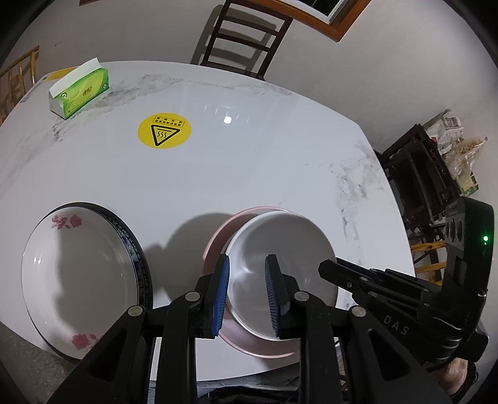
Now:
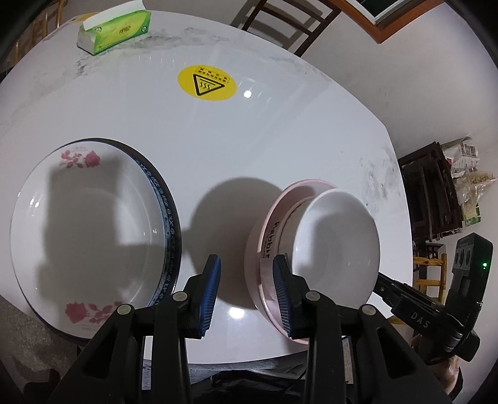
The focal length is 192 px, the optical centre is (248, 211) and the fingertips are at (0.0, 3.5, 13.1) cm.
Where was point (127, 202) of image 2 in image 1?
[105, 251]
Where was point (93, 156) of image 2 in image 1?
[76, 218]
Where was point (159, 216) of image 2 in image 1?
[129, 259]
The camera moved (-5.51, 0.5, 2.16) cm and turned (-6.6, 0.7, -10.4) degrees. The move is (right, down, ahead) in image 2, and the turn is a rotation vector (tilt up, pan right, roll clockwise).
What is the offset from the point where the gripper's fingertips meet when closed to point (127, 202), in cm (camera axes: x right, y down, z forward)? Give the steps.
In image 1: (105, 251)
Lens distortion: too large to triangulate
Estimated depth: about 15.4 cm
Right of the camera: about -11.3 cm
Down from the camera: about -0.8 cm
Offset = (right, down, depth) - fingertips = (-11.3, -0.8, 15.4) - (0.0, 3.5, 13.1) = (-11.3, -4.3, 2.3) cm
If I closed now, would that point be between the fingertips? no
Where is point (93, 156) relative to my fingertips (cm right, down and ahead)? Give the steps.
In image 1: (76, 218)
Lens distortion: too large to triangulate
Estimated depth: about 13.0 cm
Right of the camera: about -14.4 cm
Down from the camera: about -5.1 cm
Offset = (right, down, depth) - fingertips = (-14.4, -5.1, 13.0) - (0.0, 3.5, 13.1) = (-14.4, -8.6, -0.1) cm
If I closed now, would that point be between the fingertips? no
